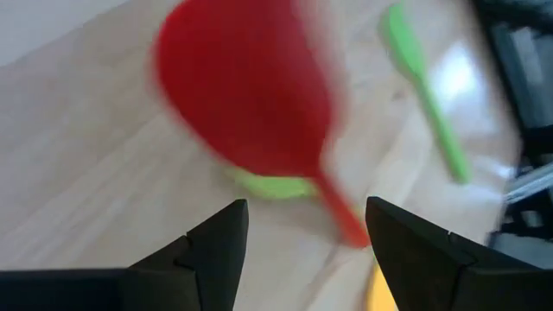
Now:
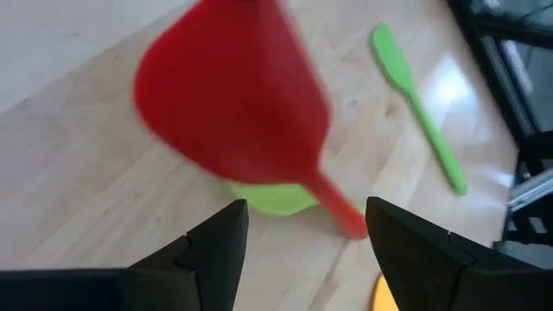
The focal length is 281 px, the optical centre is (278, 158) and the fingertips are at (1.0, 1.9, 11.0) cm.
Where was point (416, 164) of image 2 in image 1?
[420, 151]
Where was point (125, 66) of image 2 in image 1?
[131, 28]
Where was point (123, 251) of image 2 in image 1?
[119, 228]
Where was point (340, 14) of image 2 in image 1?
out of view
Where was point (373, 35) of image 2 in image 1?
[388, 18]
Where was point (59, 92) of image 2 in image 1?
[60, 50]
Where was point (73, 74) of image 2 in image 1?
[77, 31]
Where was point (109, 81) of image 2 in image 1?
[113, 42]
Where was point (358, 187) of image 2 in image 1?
[359, 171]
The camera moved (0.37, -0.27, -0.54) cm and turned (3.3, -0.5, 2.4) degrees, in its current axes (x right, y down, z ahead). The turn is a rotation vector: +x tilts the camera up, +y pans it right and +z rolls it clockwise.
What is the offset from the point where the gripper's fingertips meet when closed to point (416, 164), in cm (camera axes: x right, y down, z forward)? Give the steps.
Same point in image 1: (420, 151)
Lens distortion: small
Without the rotation = (420, 151) rotated by (-3.3, 0.5, -2.4) degrees = (423, 161)
Parallax in x = 423 - 416 = 7 px, too small to triangulate
Depth: about 27.1 cm
Right of the camera = (x - centre x) * depth / focal length = (416 - 278) * 27.1 / 281 = 13.3 cm
Down from the camera = (y - centre y) * depth / focal length = (164 - 158) * 27.1 / 281 = 0.6 cm
Offset = (right, down, depth) - fingertips = (13.3, 0.6, 27.1) - (1.0, 1.9, 11.0) = (12.3, -1.3, 16.1) cm
Would closing now pinch that exact spot? no
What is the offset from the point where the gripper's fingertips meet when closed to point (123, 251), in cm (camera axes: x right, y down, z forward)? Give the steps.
Same point in image 1: (119, 228)
Lens distortion: small
Without the rotation = (119, 228) rotated by (-3.3, 0.5, -2.4) degrees = (123, 252)
Parallax in y = 252 - 251 = 1 px, too small to triangulate
Depth: about 12.2 cm
Right of the camera = (x - centre x) * depth / focal length = (123 - 278) * 12.2 / 281 = -6.7 cm
Down from the camera = (y - centre y) * depth / focal length = (251 - 158) * 12.2 / 281 = 4.0 cm
Offset = (right, down, depth) - fingertips = (-6.7, 4.0, 12.2) - (1.0, 1.9, 11.0) = (-7.7, 2.1, 1.2) cm
Would closing now pinch that exact spot? no
